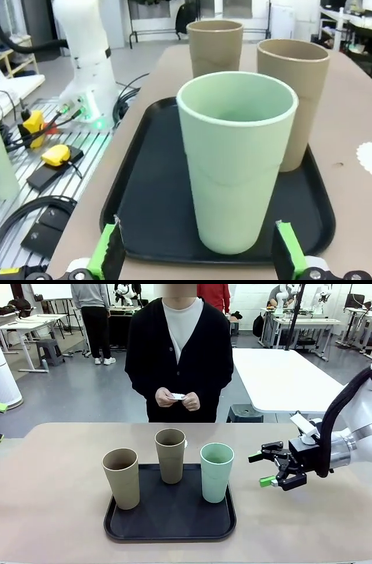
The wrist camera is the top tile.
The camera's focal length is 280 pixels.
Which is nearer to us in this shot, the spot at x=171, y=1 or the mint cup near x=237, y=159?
the mint cup near x=237, y=159

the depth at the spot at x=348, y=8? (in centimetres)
286.0 centimetres

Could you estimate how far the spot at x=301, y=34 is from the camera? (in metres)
3.792 metres

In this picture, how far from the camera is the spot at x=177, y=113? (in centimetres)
50.3 centimetres

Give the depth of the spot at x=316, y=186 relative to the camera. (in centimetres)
31.7 centimetres

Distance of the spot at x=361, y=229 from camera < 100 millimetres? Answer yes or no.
no

